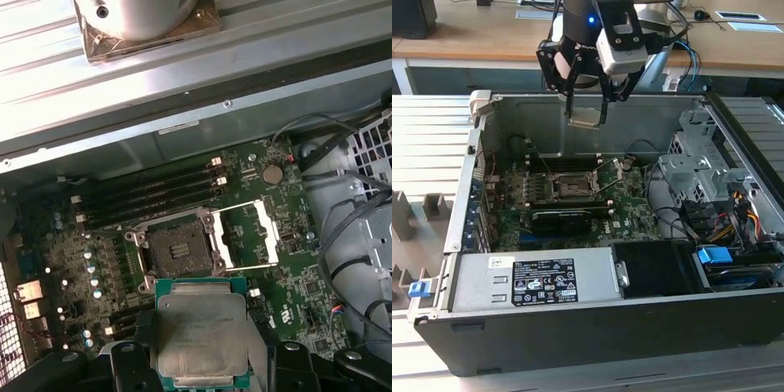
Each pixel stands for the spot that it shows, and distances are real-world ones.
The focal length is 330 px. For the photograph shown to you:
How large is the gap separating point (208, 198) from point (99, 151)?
13.2 cm

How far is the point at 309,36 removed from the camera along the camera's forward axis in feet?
1.22

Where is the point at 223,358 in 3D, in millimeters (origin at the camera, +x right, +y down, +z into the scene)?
(13, 77, 153)

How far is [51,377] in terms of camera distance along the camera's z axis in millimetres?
91

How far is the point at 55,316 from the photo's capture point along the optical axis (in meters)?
0.32

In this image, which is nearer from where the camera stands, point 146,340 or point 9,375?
point 146,340

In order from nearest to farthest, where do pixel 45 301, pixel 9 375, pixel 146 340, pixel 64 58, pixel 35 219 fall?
pixel 146 340 < pixel 9 375 < pixel 45 301 < pixel 35 219 < pixel 64 58

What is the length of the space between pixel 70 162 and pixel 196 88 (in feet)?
0.41

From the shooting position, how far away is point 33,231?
0.33 meters

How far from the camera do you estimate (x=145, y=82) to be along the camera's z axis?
37.0 cm

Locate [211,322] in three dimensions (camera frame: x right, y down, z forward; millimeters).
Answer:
(7, 61, 156)

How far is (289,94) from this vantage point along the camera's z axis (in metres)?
0.20

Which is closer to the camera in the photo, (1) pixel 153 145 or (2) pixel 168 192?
(1) pixel 153 145

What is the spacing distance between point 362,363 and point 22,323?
0.874 feet

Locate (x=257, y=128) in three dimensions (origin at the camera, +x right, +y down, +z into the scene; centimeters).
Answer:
(5.6, -6.3, 30.4)

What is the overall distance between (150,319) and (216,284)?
0.04m

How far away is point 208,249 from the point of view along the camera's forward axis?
332mm

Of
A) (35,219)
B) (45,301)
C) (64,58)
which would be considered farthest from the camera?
(64,58)

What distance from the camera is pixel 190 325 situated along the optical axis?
0.15m

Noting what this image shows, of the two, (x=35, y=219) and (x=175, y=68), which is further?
(x=175, y=68)

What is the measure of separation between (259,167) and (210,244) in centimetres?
9.7

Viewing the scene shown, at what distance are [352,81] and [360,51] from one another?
0.151 feet

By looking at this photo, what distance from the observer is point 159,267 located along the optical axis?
1.085 feet
